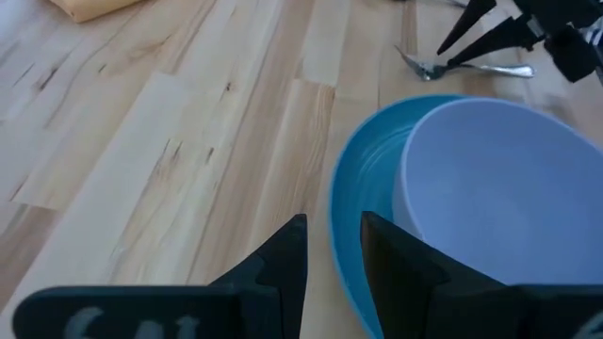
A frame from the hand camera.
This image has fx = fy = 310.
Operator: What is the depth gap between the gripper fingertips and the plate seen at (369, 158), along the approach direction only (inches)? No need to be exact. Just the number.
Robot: 6
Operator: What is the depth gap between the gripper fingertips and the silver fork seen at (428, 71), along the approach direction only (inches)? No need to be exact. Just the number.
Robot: 10
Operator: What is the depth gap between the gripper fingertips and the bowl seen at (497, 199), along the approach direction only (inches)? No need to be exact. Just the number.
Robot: 5
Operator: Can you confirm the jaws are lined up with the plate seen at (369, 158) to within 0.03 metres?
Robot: Nope
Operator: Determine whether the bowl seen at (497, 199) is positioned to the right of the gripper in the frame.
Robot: Yep
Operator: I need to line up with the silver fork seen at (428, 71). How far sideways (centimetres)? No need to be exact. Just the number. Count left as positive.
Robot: -13
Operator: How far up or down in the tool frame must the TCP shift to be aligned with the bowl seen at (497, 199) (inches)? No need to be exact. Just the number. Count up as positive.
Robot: -2
